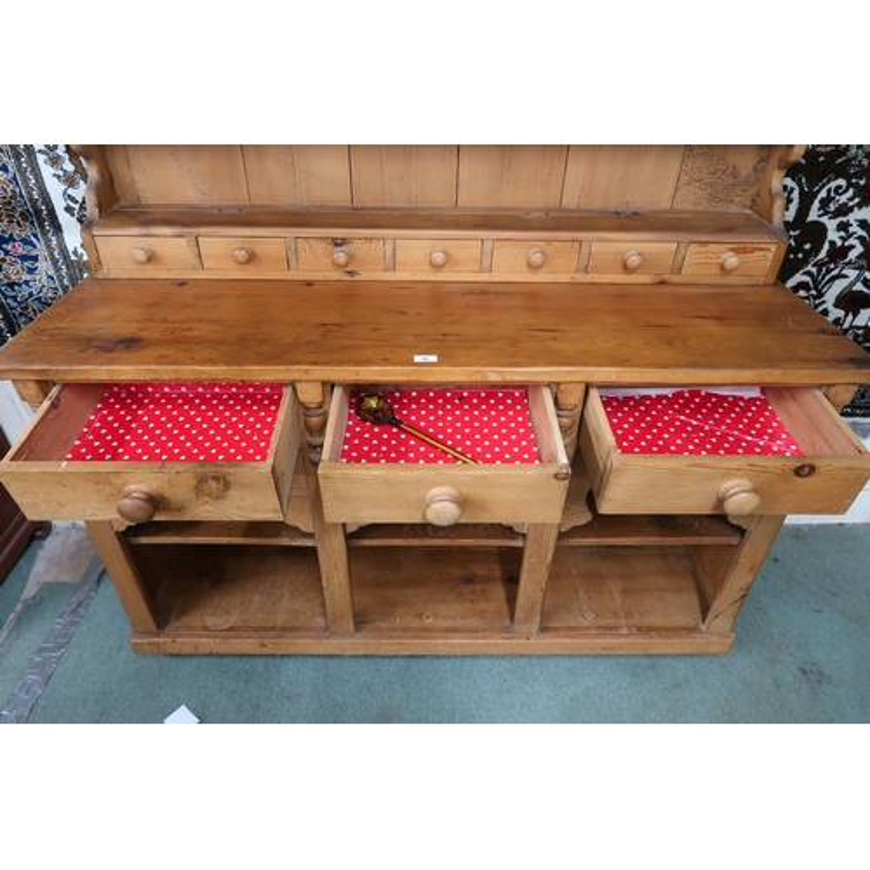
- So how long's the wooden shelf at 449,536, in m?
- 1.4 m
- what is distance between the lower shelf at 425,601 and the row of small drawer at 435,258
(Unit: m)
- 0.9 m
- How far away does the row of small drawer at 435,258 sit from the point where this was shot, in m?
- 1.8 m
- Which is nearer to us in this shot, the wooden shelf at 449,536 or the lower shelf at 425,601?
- The wooden shelf
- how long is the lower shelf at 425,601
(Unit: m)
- 1.4 m
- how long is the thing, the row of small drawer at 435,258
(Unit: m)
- 1.5 m
